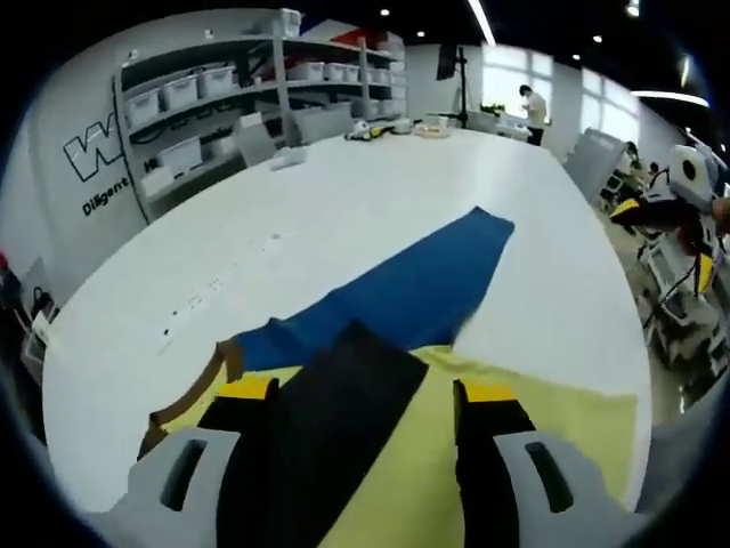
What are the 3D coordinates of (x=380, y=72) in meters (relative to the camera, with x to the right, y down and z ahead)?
(0.167, -3.091, 2.782)

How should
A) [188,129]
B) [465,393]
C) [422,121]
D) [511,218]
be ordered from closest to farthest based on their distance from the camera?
[465,393], [511,218], [422,121], [188,129]

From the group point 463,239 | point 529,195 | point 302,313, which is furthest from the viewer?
point 529,195

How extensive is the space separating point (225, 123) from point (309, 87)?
1240mm

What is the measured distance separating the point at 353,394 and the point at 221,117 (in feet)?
9.25

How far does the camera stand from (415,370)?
0.19 meters

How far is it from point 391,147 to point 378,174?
352mm

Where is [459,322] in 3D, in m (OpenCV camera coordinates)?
(0.089, 0.049, 0.226)

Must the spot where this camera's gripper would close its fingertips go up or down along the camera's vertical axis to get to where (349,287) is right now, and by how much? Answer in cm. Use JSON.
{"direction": "up", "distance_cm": 3.5}

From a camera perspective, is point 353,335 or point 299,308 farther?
point 299,308

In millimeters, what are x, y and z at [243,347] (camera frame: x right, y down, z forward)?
(-126, 74, 212)

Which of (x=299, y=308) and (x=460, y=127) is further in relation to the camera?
(x=460, y=127)

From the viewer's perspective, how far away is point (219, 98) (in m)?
1.24

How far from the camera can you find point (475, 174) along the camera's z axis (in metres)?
0.59

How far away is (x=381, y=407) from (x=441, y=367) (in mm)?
62

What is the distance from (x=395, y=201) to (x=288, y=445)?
423 mm

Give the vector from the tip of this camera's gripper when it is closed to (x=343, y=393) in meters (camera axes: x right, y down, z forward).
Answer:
(-0.018, 0.046, 0.053)

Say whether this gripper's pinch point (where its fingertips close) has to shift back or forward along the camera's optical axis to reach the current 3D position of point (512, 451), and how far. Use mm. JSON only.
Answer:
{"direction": "back", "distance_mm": 75}

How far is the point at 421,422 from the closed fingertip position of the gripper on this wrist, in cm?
8.2

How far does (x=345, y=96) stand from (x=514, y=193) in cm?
363.7

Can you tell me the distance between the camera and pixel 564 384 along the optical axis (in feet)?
0.51

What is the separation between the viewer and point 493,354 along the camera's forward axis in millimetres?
196

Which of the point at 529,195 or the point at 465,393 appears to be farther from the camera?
the point at 529,195

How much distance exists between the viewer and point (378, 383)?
183mm

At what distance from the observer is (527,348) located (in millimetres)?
194

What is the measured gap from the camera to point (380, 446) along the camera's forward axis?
0.14 meters

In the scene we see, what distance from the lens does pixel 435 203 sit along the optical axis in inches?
17.16
